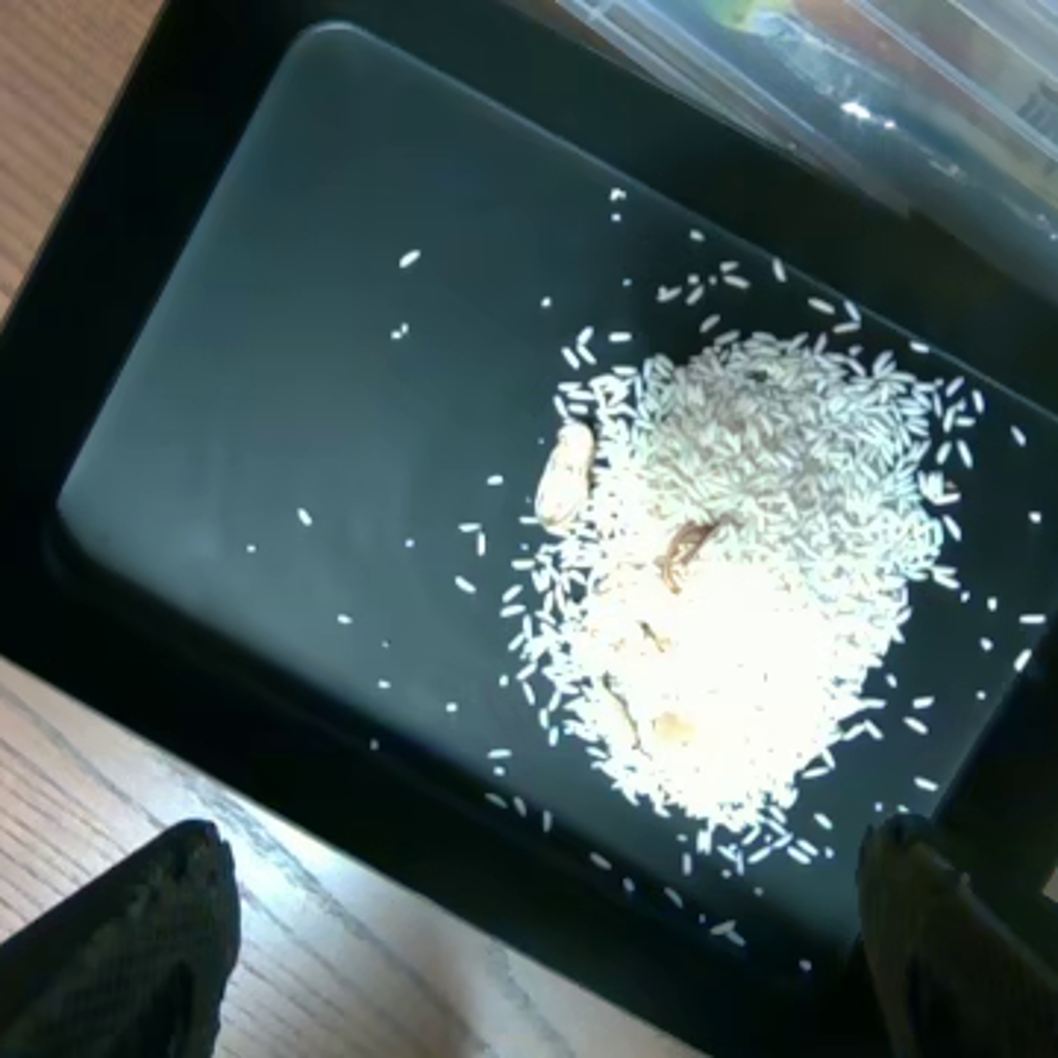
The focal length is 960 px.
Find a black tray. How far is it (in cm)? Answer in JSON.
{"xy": [116, 553], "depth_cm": 25.9}
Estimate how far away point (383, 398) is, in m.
0.253
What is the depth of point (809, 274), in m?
0.245
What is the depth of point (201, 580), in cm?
25.9
